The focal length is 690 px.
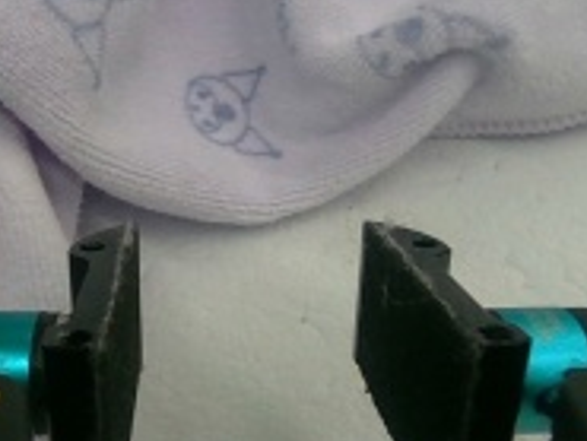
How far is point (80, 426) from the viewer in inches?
2.74

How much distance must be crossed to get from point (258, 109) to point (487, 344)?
0.344ft

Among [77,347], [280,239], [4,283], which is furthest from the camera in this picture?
[280,239]

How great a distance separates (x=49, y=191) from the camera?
5.67 inches

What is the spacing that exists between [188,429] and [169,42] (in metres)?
0.09

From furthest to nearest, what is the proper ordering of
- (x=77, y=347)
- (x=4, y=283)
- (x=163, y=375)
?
(x=163, y=375), (x=4, y=283), (x=77, y=347)

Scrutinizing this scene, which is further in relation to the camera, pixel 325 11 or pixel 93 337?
pixel 325 11

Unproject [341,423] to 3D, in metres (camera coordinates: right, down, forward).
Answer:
(0.009, 0.040, 0.136)

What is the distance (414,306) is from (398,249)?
0.01m

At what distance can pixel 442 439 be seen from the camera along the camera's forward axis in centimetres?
8.2

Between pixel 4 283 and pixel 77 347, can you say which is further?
pixel 4 283

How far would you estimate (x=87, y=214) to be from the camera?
0.16 m

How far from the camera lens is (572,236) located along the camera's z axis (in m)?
0.17

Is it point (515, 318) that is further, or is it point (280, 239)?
point (280, 239)

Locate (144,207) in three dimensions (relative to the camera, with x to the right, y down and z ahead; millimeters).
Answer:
(-37, -3, 166)

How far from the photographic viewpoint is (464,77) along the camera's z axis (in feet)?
0.55

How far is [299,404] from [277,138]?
64 mm

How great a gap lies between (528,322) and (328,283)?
0.239 feet

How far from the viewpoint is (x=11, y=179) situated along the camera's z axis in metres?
0.12

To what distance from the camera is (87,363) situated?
6.9 cm

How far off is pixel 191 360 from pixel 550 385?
0.08 m

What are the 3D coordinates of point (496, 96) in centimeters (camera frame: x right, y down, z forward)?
(4.7, -2.9, 17.5)

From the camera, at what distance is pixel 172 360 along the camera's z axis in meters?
0.14
